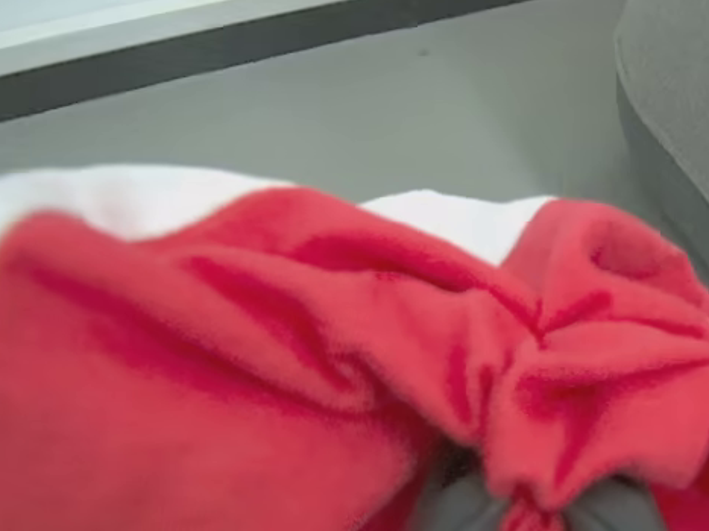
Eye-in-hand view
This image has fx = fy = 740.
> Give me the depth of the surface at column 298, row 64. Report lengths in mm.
661 millimetres or so.
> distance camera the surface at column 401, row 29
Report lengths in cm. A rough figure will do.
Roughly 69 centimetres from the viewpoint.
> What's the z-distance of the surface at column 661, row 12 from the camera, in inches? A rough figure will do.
Looks like 18 inches.
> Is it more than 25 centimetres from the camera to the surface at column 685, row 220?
yes
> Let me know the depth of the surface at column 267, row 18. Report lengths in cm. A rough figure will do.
It's roughly 63 centimetres from the lens.
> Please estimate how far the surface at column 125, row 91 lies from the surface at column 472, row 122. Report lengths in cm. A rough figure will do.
Roughly 27 centimetres in a straight line.
